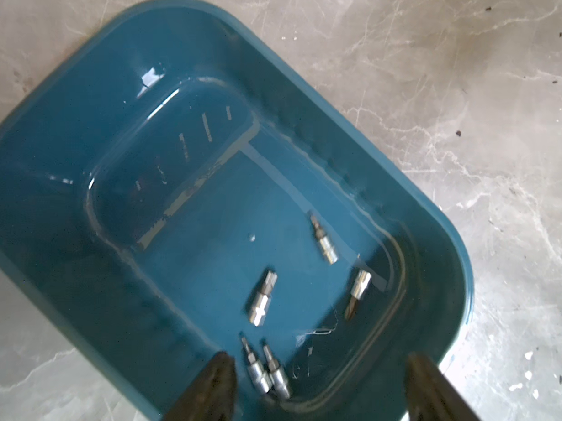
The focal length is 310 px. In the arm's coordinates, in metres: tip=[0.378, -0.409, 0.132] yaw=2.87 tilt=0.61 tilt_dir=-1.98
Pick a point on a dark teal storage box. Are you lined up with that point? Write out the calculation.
Dark teal storage box: at (156, 172)
Going straight down, the gripper lands at: (299, 298)
Offset right in the image ≈ -0.101 m
Offset up in the image ≈ 0.084 m
Image right, in the arm's axes = (cos(yaw), sin(yaw)) = (cos(2.87), sin(2.87)) = (-0.963, 0.268)
Image up, in the arm's axes = (-sin(yaw), cos(yaw)) = (-0.268, -0.963)
Move = offset right × image right + offset up × image up = -0.101 × (-0.963, 0.268) + 0.084 × (-0.268, -0.963) = (0.075, -0.108) m
Target = tip + move = (0.378, -0.409) + (0.075, -0.108) = (0.453, -0.517) m
Length of the move = √(0.075² + (-0.108)²) = 0.131 m
Lined up (within 0.02 m)? 0.131 ≥ 0.02, so no
